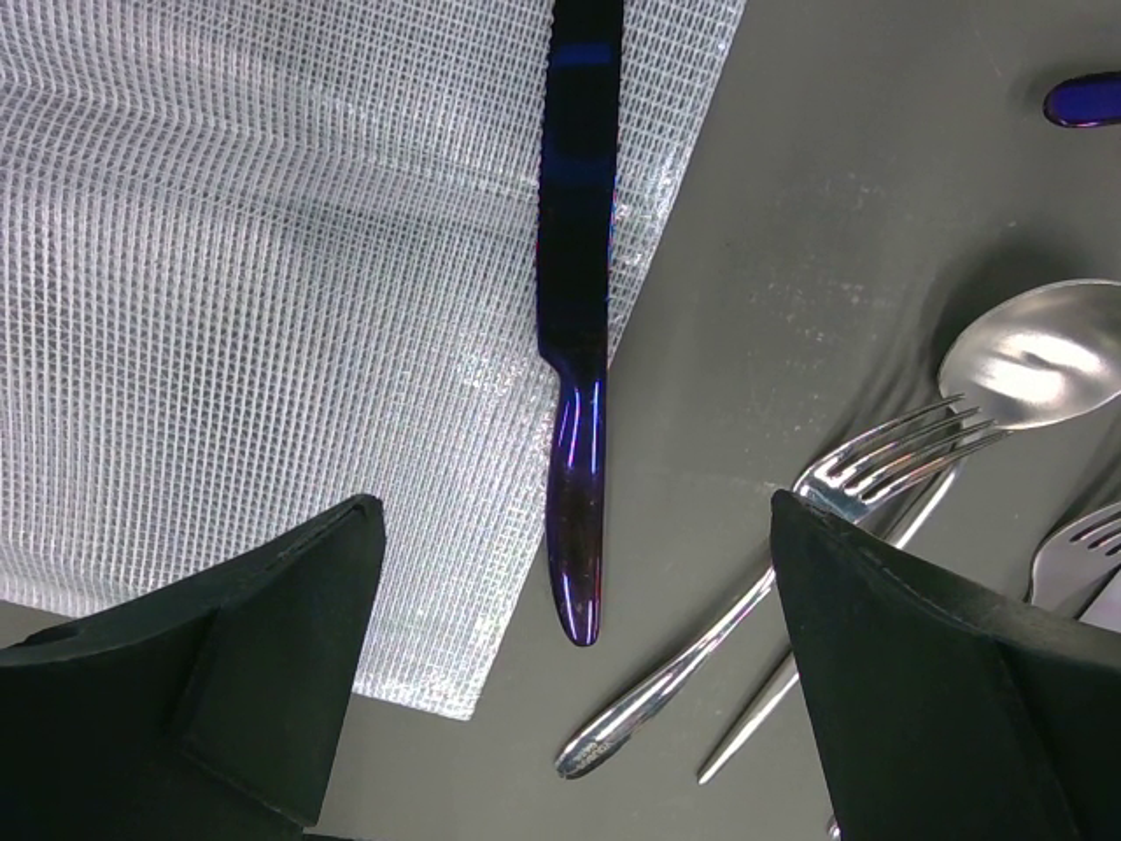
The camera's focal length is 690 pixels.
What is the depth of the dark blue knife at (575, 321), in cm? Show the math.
Actual size ≈ 1.9 cm
Endpoints: (536, 320), (608, 323)
Size in pixels = √((608 − 536)² + (323 − 320)²) = 72 px
Distance = focal length × actual size / size in pixels = 690 × 1.9 / 72 = 18.2 cm
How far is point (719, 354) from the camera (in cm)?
19.0
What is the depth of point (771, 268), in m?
0.180
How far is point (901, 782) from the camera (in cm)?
8.9
